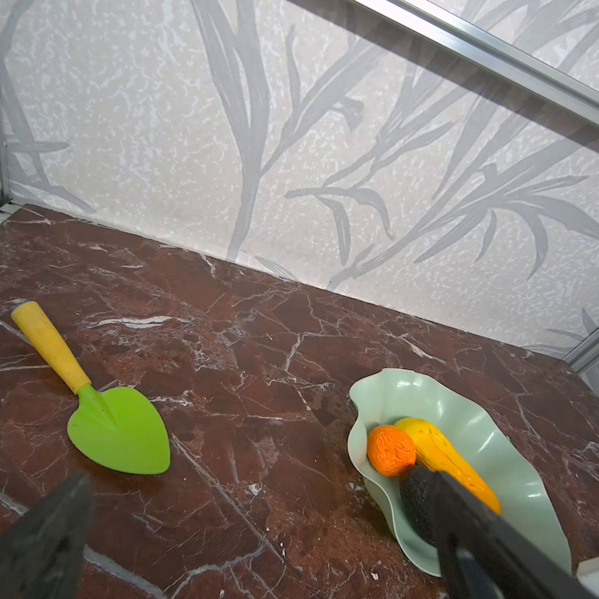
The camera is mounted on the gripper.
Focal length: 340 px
State whether the small orange ball appears to the left or right of the gripper in the photo.
1: left 2: right
=> 2
Of the green shovel and the dark avocado, which one is closer to the gripper's fingertips?
1: the dark avocado 2: the green shovel
=> 2
do the fingertips overshoot the small orange ball when the gripper goes 0.3 m forward?
1: No 2: Yes
=> 2
